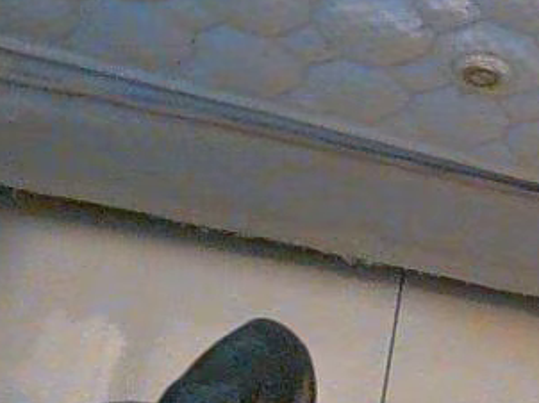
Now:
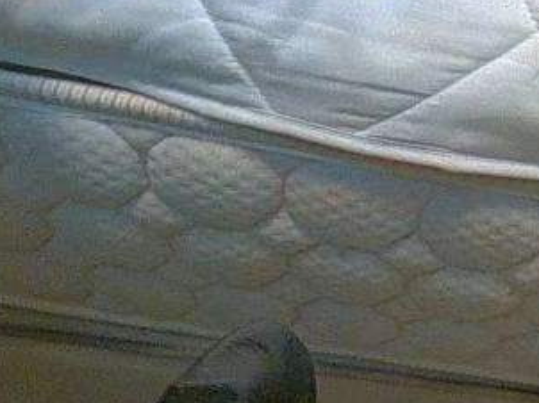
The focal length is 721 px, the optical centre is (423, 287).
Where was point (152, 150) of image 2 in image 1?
out of view
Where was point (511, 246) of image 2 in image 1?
out of view
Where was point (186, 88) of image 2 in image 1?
out of view
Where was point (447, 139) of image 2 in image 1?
out of view
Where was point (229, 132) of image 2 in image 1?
out of view
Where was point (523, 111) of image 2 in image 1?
out of view
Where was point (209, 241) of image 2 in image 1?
out of view
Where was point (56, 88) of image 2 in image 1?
out of view
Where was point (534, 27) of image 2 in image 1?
out of view
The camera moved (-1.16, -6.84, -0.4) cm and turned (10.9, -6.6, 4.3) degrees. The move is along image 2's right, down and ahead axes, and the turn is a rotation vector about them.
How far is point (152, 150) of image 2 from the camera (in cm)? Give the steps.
Match in image 1: out of view, so can't triangulate
Depth ≈ 33.3 cm
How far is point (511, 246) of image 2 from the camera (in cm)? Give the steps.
Match in image 1: out of view, so can't triangulate
Depth ≈ 36.8 cm
